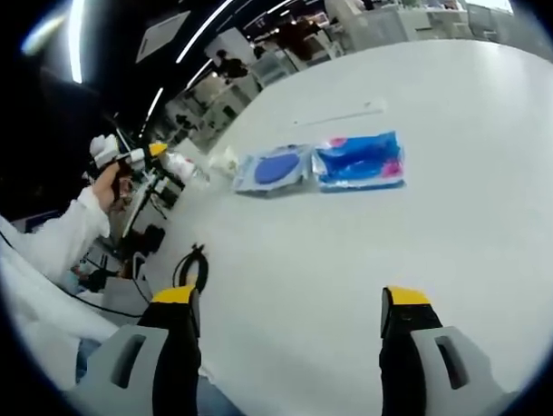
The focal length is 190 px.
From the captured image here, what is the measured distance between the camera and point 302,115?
1.558 ft

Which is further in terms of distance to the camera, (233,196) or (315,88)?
(315,88)

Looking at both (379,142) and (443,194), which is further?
(379,142)

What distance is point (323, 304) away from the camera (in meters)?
0.189

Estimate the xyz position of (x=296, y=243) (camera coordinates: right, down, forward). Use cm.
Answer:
(2.8, 4.9, 25.9)

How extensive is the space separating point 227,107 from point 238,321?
195.97 inches

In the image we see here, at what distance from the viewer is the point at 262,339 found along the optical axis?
202 mm

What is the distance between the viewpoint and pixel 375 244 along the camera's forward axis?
19.1 centimetres

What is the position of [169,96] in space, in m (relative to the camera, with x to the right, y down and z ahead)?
(-3.050, -3.058, 4.062)

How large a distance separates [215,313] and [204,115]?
527.6 centimetres

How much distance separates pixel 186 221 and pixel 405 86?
696 mm

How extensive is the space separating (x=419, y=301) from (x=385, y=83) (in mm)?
497

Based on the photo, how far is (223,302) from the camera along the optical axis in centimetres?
27.4

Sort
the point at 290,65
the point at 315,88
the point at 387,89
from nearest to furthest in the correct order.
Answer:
1. the point at 387,89
2. the point at 315,88
3. the point at 290,65

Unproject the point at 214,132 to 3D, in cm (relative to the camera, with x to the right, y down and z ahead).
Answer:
(-165.0, -197.5, 457.1)

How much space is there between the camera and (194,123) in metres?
4.621

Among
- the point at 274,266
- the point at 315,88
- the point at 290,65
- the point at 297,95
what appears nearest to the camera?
the point at 274,266

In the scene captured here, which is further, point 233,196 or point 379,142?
point 233,196

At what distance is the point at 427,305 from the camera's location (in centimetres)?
6.5

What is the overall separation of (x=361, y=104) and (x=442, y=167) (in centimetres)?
25.6

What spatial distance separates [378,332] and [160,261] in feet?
2.034

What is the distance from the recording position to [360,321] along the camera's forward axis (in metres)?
0.153

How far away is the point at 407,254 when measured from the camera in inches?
6.34
